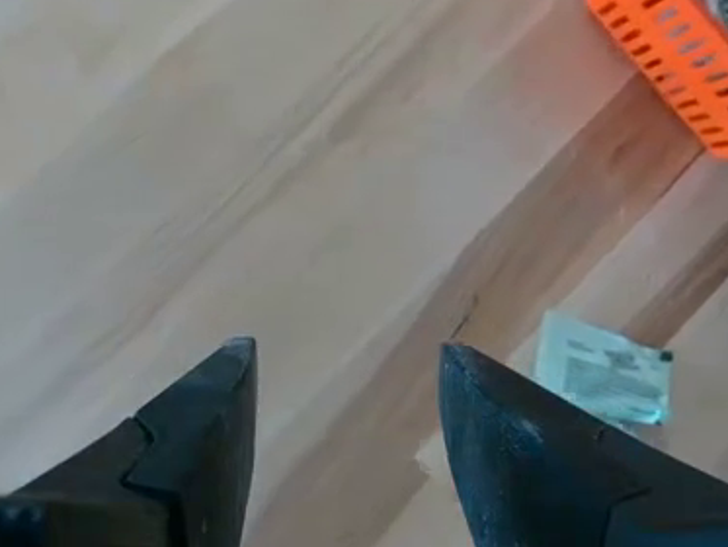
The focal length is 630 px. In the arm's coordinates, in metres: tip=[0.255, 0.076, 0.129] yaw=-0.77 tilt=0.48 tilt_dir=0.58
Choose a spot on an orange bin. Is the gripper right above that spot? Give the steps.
Orange bin: pixel (699, 71)
Going straight down, the gripper lands at: (288, 356)
Error right in the image ≈ 0.145 m
Error up in the image ≈ 0.102 m
Image right, in the arm's axes = (cos(yaw), sin(yaw)) = (cos(-0.77), sin(-0.77)) = (0.718, -0.696)
Image up, in the arm's axes = (-sin(yaw), cos(yaw)) = (0.696, 0.718)
Move = error right × image right + error up × image up = 0.145 × (0.718, -0.696) + 0.102 × (0.696, 0.718) = (0.175, -0.028) m
New position = tip + move = (0.255, 0.076) + (0.175, -0.028) = (0.430, 0.048) m
Distance to move = √(0.175² + (-0.028)²) = 0.177 m
Lined up (within 0.02 m)? 0.177 ≥ 0.02, so no
